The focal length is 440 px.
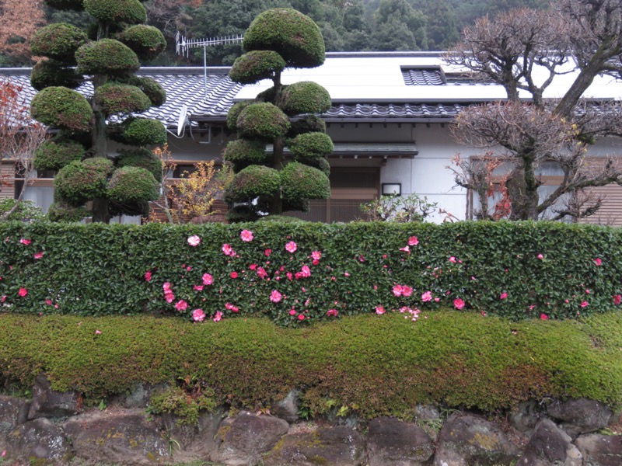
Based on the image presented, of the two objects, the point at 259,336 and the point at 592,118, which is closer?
the point at 259,336

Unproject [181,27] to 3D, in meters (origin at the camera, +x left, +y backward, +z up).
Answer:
(6.01, -20.39, 9.54)

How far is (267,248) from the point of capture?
474 centimetres

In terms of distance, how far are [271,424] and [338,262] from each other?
1740 mm

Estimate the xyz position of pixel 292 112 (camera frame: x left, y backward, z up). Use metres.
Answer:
(0.25, -5.91, 1.62)

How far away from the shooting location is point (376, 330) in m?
4.48

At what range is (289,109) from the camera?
5816 mm

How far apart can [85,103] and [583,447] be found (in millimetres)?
6608

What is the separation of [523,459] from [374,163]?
6051 mm

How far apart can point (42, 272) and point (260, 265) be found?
2.41 m

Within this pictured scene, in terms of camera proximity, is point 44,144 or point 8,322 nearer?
point 8,322

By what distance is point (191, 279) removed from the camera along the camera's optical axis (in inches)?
187

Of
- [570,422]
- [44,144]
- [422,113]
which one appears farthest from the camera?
[422,113]

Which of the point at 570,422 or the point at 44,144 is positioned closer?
the point at 570,422

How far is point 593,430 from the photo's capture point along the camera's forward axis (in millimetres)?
4090

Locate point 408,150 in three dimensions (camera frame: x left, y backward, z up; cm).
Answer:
(-181, -814, 153)

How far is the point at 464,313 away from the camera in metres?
4.66

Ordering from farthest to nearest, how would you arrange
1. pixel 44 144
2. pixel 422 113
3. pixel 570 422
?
pixel 422 113
pixel 44 144
pixel 570 422

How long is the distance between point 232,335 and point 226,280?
60cm

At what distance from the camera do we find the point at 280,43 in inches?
227

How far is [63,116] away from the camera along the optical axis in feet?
17.6

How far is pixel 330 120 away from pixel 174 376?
5.54 m

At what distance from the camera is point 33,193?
9258mm
